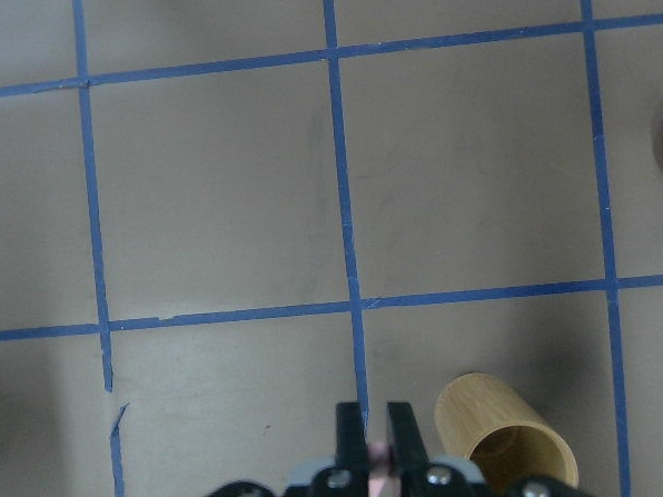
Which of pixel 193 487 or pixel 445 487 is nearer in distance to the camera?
pixel 445 487

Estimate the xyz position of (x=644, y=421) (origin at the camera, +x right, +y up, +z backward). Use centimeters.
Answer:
(29.0, -16.1, -47.5)

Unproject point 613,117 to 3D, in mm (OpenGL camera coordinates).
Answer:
(258, 120, -471)

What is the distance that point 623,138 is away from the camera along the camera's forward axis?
47.1 centimetres

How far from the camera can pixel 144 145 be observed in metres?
0.50

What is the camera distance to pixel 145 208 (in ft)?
1.64

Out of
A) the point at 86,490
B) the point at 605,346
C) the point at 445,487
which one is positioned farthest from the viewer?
the point at 86,490

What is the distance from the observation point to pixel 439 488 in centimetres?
10.9

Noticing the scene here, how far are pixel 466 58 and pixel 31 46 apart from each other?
0.42 metres

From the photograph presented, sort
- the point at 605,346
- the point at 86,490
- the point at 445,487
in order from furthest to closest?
the point at 86,490 → the point at 605,346 → the point at 445,487

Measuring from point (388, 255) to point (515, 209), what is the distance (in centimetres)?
12.4

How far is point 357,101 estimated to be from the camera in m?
0.48

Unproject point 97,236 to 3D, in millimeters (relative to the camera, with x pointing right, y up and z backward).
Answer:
(-227, 12, -503)

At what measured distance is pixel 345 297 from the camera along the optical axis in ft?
1.61

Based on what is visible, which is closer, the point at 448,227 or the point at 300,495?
the point at 300,495

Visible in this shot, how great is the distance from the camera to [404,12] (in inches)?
18.91

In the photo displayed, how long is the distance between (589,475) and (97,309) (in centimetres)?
49.3

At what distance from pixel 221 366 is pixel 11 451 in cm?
23.1

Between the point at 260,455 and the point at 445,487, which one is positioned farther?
the point at 260,455

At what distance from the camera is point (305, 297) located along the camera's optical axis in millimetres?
492

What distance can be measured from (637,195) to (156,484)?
53.2 centimetres

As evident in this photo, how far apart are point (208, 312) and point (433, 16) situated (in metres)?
0.35

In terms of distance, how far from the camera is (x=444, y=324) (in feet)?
1.59
